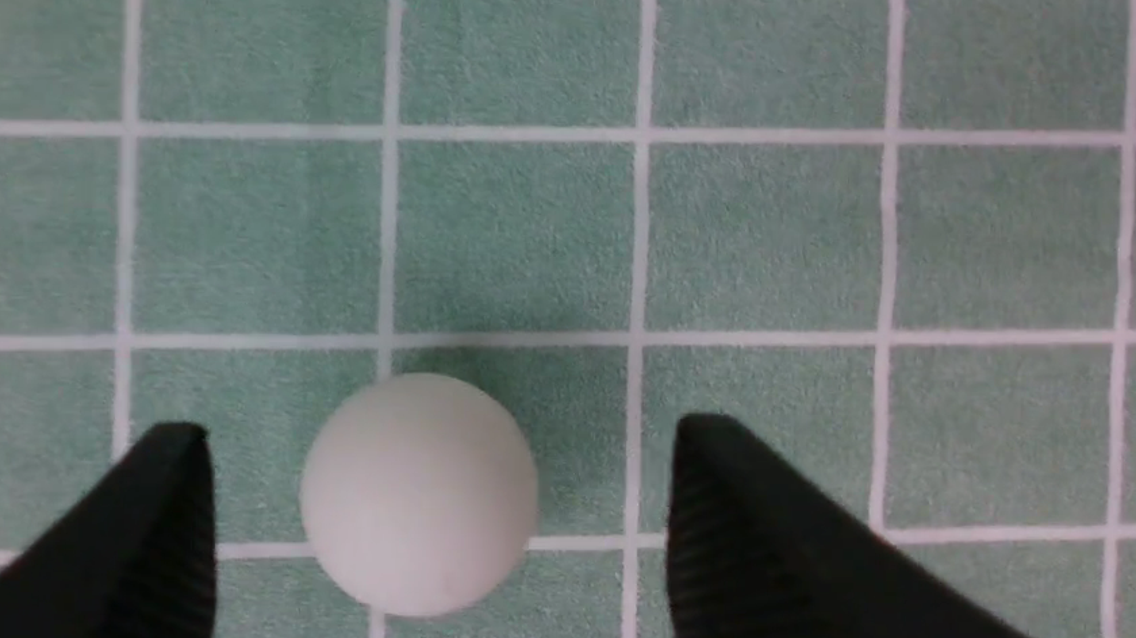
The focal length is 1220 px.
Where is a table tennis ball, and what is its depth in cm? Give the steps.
Pixel: (422, 479)
Opposite edges: (307, 533), (532, 458)
Size in the image = √((532 - 307)² + (533 - 458)²) = 237 px
Physical size ≈ 4.0 cm
Distance = focal length × physical size / size in the image = 1220 × 4.0 / 237 = 20.6 cm
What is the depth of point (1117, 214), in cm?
24.3
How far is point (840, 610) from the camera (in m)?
0.080
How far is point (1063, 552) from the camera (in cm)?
24.4
